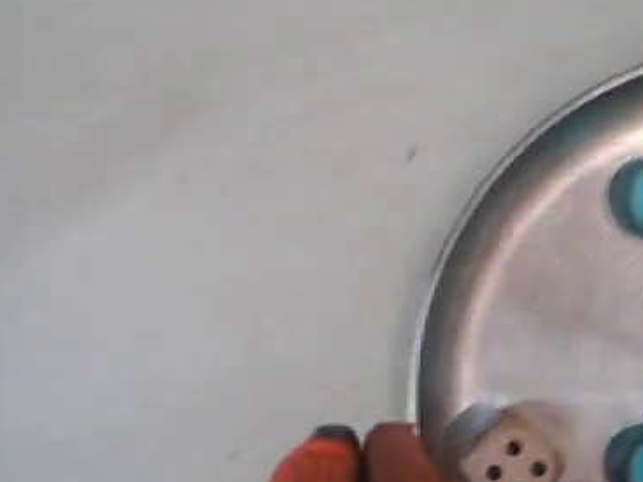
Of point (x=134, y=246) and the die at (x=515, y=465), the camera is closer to the die at (x=515, y=465).
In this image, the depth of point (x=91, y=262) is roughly 36 cm.
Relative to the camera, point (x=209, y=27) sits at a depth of 36 cm.
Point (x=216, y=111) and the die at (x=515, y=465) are 18 cm apart.
